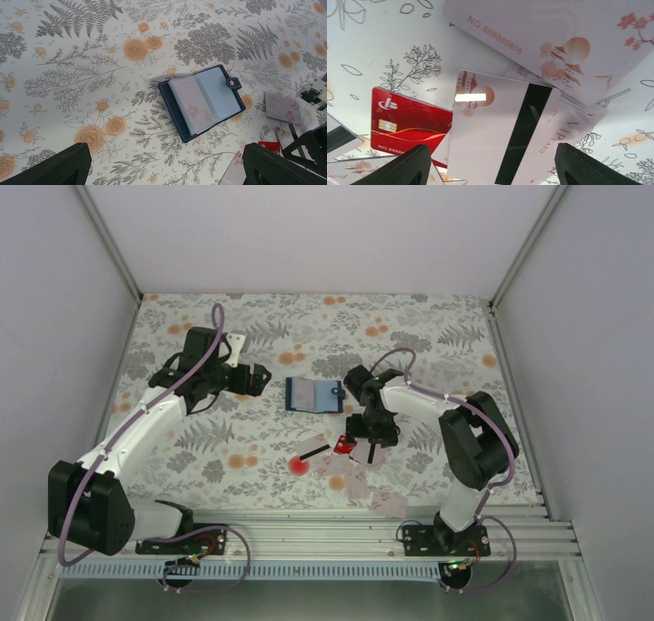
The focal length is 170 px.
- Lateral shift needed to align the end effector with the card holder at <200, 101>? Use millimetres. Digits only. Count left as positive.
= -59
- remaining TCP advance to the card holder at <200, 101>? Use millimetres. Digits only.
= 185
